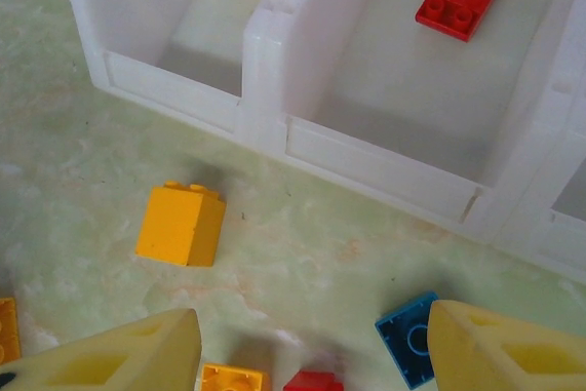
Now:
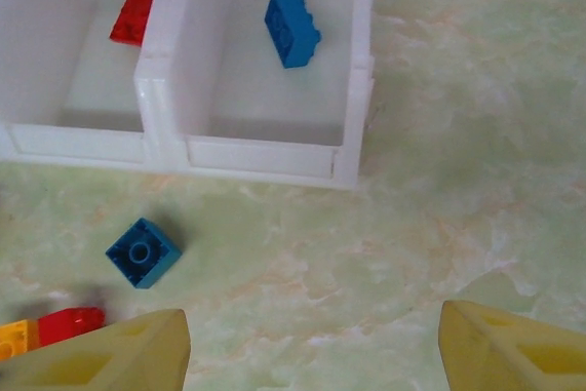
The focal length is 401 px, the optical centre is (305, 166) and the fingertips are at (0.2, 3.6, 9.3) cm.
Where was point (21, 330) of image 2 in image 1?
[252, 383]
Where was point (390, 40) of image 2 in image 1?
out of view
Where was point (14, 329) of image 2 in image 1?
[243, 378]
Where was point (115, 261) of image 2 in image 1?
[387, 340]
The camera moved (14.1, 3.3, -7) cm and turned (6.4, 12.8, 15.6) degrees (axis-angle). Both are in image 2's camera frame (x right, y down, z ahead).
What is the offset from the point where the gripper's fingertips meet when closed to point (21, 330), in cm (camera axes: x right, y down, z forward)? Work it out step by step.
In image 1: (252, 383)
Lens distortion: small
Corrected for the turn = (252, 383) rotated by (-6.4, -12.8, -15.6) degrees = (226, 475)
Parallax in x = 226 - 21 = 205 px
Pixels from centre = 226 - 305 = -79 px
Depth = (focal length * move right - pixels from centre * move ahead) / parallax = (401 * 14.1 - (-79) * (-7)) / 205 = (5654.1 - 553) / 205 = 5101.1 / 205 = 24.9 cm
Right of the camera ≈ -17.9 cm
Down from the camera ≈ 10.3 cm
From the fingertips = (right, down, depth) - fingertips = (-17.9, 10.3, 24.9) - (0.2, 3.6, 9.3) = (-18.1, 6.7, 15.6) cm
Between the fingers? no
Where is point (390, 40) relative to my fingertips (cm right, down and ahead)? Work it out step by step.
In image 1: out of view, so can't triangulate
Depth ≈ 31.2 cm
Right of the camera = (x - centre x) * depth / focal length = (390 - 305) * 31.2 / 401 = 6.6 cm
Down from the camera = (y - centre y) * depth / focal length = (40 - 166) * 31.2 / 401 = -9.8 cm
From the fingertips = (right, down, depth) - fingertips = (6.6, -9.8, 31.2) - (0.2, 3.6, 9.3) = (6.4, -13.4, 21.9) cm
Between the fingers? no
